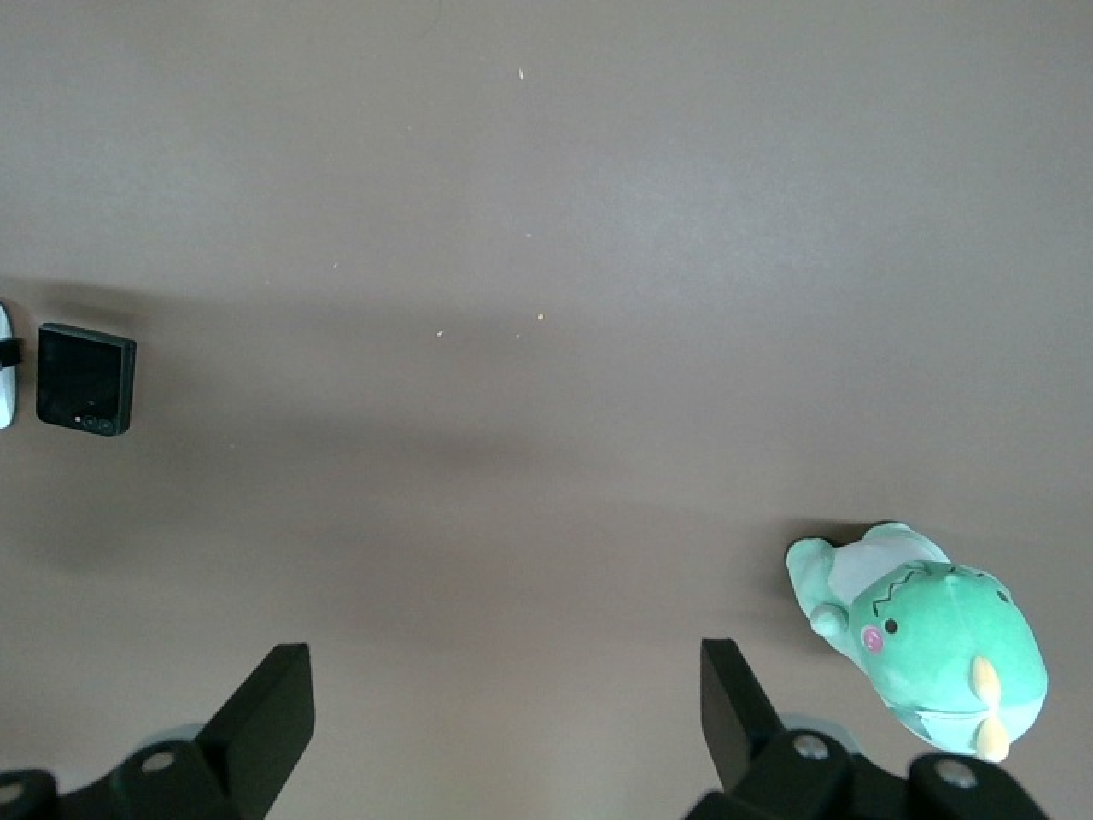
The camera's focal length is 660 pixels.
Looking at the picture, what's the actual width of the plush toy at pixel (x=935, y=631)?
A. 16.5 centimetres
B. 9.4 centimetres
B. 9.4 centimetres
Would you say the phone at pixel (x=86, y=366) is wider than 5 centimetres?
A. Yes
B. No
A. Yes
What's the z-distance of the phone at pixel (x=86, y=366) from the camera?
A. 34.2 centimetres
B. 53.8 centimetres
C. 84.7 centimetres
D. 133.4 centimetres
B. 53.8 centimetres
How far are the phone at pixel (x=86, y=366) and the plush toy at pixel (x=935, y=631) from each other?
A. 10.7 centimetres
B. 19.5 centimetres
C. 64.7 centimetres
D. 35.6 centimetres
C. 64.7 centimetres
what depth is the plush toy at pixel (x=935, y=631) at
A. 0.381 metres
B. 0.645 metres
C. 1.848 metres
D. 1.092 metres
A. 0.381 metres
